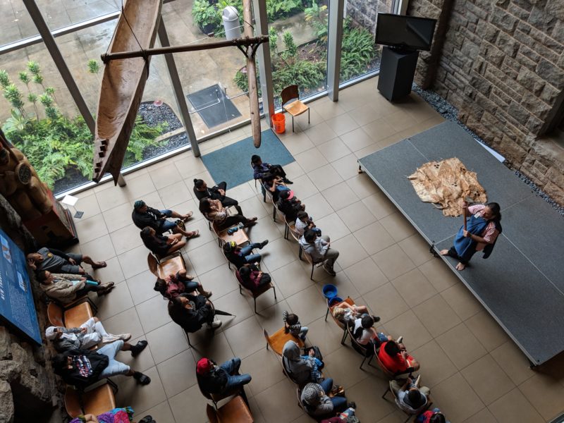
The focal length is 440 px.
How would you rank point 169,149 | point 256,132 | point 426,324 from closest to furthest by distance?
point 256,132
point 426,324
point 169,149

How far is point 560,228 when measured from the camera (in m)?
6.38

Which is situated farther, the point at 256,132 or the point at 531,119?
the point at 531,119

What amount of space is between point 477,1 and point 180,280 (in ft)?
20.3

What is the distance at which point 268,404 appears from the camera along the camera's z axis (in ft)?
17.3

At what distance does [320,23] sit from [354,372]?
593cm

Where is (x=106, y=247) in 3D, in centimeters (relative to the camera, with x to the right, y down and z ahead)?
(-273, 57, 691)

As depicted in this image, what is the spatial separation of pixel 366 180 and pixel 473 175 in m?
1.67

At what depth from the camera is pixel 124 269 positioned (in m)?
6.62

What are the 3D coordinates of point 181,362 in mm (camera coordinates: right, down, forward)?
(-1286, 1927, 5680)

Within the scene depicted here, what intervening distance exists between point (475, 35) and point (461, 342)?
196 inches

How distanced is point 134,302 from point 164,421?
1725 mm

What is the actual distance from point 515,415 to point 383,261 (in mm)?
2439

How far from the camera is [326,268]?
6.27 metres

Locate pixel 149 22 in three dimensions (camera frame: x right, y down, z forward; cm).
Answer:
(-112, -159, 374)

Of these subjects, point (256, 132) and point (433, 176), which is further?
point (433, 176)

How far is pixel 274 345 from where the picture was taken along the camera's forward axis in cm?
522

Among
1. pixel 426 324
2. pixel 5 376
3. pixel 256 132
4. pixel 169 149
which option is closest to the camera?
pixel 256 132

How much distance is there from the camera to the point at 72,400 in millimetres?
4828

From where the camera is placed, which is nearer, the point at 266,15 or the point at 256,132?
the point at 256,132

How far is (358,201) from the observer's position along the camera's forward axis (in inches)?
283

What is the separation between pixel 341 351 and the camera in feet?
18.5

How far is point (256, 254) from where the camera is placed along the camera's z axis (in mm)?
6387
